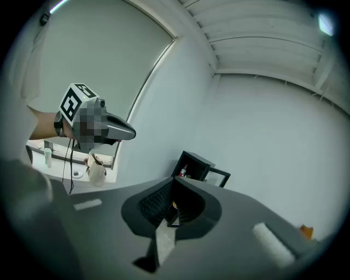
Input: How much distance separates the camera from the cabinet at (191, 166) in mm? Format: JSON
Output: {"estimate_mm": 1103}
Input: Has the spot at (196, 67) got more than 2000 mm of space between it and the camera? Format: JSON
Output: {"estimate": false}
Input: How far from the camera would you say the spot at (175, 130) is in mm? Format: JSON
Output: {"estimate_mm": 1225}
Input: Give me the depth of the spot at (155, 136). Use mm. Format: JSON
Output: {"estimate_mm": 1048}
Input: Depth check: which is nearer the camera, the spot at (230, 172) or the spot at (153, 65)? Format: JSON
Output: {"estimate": "spot at (153, 65)"}
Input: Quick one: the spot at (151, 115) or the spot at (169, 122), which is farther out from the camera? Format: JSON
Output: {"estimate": "spot at (169, 122)"}
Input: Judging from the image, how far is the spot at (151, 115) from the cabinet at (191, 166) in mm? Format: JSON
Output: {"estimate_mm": 852}
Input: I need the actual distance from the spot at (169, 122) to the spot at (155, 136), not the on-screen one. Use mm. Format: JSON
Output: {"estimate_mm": 269}
